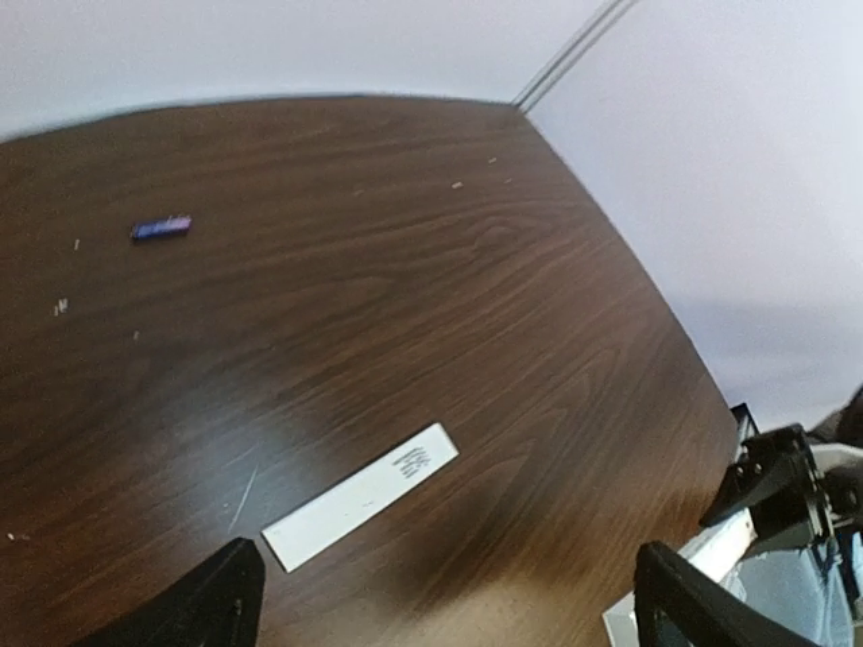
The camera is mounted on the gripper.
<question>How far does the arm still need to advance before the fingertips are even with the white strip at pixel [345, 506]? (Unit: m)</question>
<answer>Approximately 0.137 metres.</answer>
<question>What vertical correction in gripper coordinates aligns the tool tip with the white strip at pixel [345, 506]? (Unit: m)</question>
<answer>Down 0.120 metres.</answer>
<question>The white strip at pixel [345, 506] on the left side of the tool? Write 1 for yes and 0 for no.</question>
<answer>1</answer>
